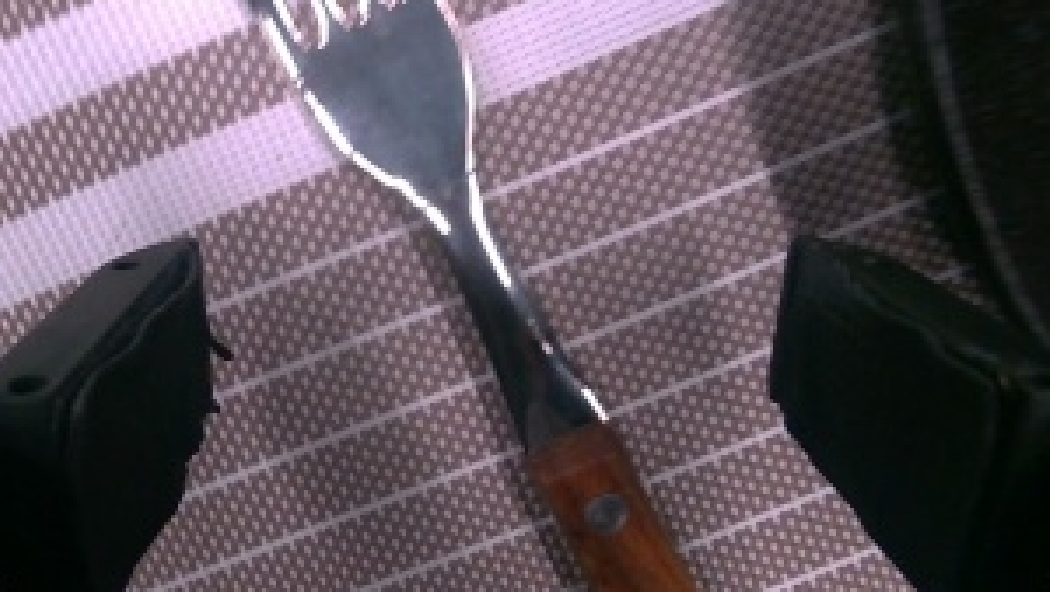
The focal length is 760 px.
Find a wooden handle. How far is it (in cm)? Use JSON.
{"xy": [635, 572], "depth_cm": 12.0}
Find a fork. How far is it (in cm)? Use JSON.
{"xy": [369, 40], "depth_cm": 10.8}
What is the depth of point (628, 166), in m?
0.112
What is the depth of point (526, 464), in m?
0.120
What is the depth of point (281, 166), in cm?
11.1
